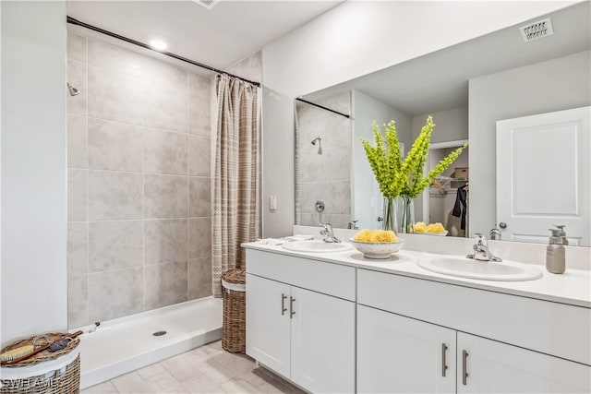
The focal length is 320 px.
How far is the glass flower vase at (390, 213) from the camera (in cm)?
189.8
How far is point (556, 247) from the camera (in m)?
1.232
